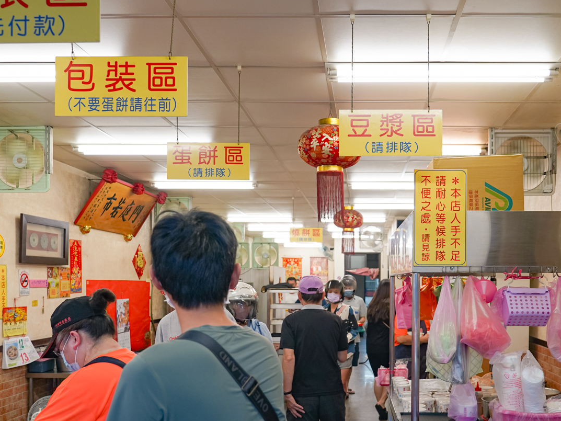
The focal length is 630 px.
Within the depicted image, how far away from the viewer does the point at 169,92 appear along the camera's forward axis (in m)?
3.45

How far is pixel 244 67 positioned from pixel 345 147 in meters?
1.09

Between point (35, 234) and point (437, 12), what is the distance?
5.39 metres

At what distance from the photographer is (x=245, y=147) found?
5592mm

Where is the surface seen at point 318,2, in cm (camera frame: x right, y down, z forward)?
(22, -121, 365)

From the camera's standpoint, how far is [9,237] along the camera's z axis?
22.3 ft

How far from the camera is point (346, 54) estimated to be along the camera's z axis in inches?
176

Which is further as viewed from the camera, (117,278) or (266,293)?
(266,293)

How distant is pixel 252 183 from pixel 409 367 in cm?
532

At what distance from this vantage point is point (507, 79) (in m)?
4.89

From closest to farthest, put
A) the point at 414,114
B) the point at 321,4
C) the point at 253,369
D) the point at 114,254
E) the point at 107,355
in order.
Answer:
the point at 253,369 → the point at 107,355 → the point at 321,4 → the point at 414,114 → the point at 114,254

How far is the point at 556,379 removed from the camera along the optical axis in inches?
273

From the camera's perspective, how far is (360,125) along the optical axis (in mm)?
4327

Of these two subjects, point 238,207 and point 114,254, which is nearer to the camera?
point 114,254

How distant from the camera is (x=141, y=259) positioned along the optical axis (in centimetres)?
1098

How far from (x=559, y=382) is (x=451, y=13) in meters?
4.69

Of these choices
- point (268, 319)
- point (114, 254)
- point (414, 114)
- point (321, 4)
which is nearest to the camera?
point (321, 4)

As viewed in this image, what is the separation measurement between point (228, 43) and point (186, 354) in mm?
3366

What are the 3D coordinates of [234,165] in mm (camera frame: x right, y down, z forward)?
(-406, -401, 5543)

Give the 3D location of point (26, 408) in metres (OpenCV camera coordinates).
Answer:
(-2.81, 2.19, 6.98)

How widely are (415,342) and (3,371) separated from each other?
4905 millimetres

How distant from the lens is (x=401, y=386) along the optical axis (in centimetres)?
460

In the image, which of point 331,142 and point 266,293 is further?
point 266,293
